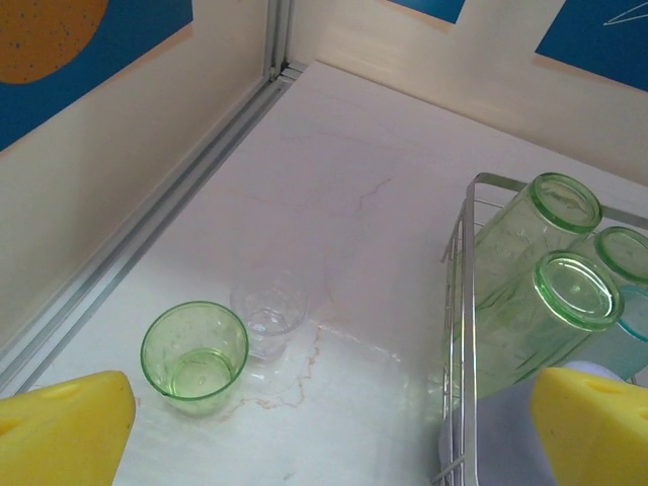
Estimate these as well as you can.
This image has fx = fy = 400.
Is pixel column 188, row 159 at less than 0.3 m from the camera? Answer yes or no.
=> No.
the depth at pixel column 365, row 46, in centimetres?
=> Around 66.3 cm.
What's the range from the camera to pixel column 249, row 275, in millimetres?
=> Approximately 414 mm.
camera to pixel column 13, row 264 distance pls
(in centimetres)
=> About 33.8 cm.
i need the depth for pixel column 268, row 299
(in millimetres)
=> Maybe 401 mm.
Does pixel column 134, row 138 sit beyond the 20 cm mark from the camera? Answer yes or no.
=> Yes.
